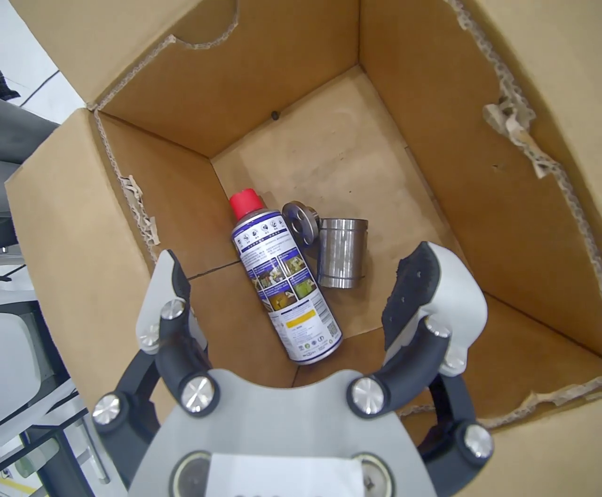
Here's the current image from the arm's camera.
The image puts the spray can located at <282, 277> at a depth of 225 mm.
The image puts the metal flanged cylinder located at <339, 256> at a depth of 225 mm.
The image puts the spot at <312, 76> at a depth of 237 mm.
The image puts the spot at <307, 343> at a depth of 223 mm.
